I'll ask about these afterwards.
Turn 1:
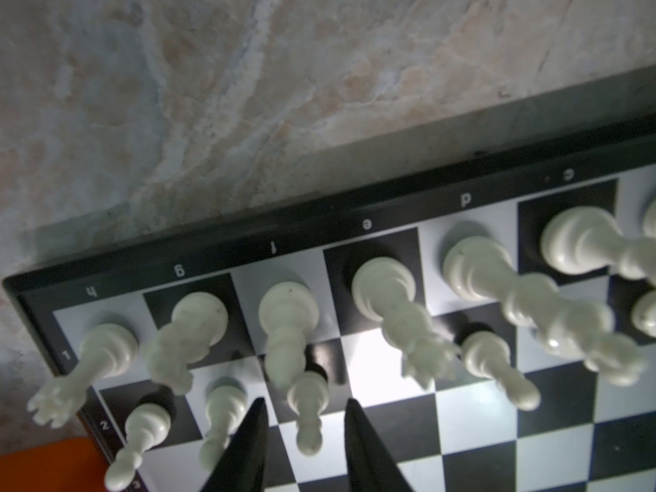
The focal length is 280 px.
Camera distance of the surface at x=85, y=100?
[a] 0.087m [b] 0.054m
a
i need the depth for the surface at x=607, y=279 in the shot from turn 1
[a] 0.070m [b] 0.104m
b
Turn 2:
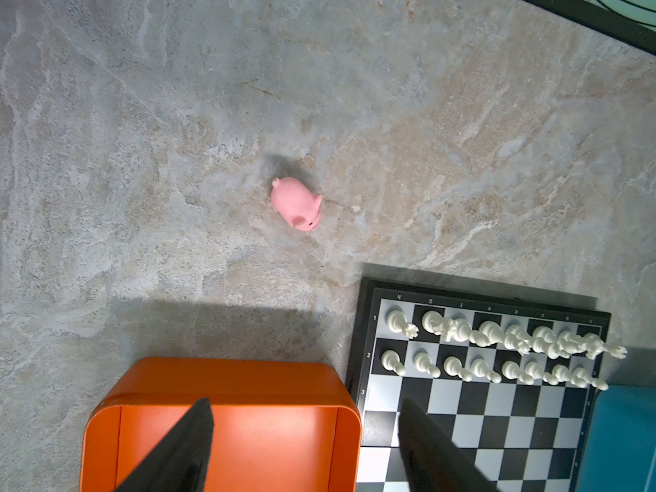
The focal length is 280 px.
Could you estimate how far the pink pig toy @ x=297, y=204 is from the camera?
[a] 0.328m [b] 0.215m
b
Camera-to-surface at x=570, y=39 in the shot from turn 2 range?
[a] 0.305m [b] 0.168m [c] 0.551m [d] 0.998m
a
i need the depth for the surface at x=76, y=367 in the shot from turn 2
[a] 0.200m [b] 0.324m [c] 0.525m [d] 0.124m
a
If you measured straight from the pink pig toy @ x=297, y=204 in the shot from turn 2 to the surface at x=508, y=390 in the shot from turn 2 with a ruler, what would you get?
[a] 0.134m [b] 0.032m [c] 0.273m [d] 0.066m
c
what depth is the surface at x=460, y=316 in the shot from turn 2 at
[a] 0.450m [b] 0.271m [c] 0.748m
b
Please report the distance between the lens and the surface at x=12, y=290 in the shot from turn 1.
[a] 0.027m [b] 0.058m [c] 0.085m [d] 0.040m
c
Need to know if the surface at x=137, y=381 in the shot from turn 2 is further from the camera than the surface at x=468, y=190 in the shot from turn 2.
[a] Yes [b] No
b
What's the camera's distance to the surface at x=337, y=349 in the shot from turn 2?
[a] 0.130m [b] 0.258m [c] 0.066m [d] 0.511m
b
